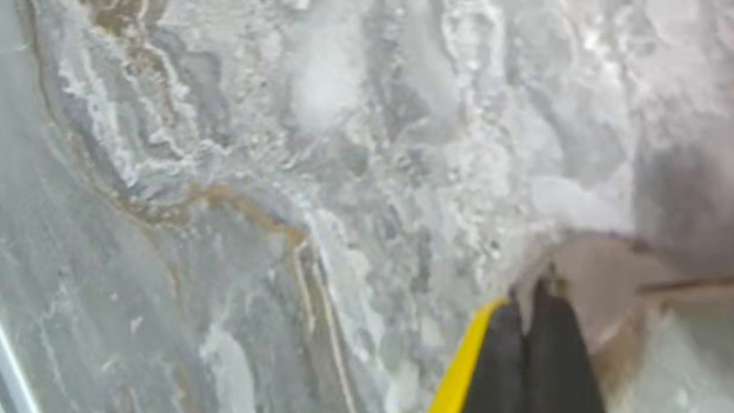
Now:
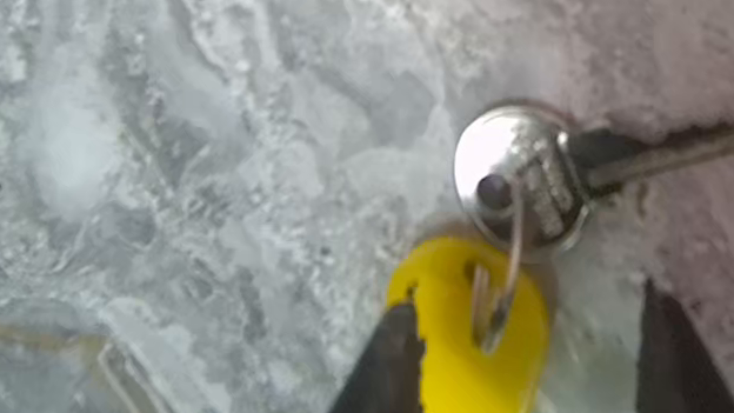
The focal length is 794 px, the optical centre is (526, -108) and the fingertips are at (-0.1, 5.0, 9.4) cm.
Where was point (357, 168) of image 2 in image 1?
[540, 187]
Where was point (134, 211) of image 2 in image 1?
[355, 146]
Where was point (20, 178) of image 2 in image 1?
[280, 84]
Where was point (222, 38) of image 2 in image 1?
[463, 36]
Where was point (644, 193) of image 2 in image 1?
out of view
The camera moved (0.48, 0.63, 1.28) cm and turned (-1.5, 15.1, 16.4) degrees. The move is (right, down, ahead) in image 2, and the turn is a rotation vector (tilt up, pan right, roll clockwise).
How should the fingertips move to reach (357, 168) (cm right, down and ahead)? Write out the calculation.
In image 1: (540, 187)
Lens distortion: small, but non-square pixels can throw off triangulation
Depth: about 10.5 cm
Right of the camera: about -2.3 cm
Down from the camera: about 3.4 cm
Offset = (right, down, depth) - fingertips = (-2.3, 3.4, 10.5) - (-0.1, 5.0, 9.4) = (-2.2, -1.6, 1.1) cm
If I closed now, would that point be between the fingertips? no
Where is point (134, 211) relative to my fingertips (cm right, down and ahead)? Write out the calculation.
In image 1: (355, 146)
Lens distortion: small
With the camera's turn undone = (355, 146) rotated by (1.5, -15.1, -16.4) degrees = (209, 216)
Parallax in x = 209 - 134 = 75 px
Pixels from centre = 209 - 526 = -317 px
Depth = (focal length * move right - pixels from centre * move ahead) / parallax = (794 * 0.48 - (-317) * 1.28) / 75 = (381.12 - (-405.76)) / 75 = 786.88 / 75 = 10.5 cm
Right of the camera: about -5.2 cm
Down from the camera: about 4.0 cm
Offset = (right, down, depth) - fingertips = (-5.2, 4.0, 10.5) - (-0.1, 5.0, 9.4) = (-5.1, -1.0, 1.1) cm
If I closed now, would that point be between the fingertips? no
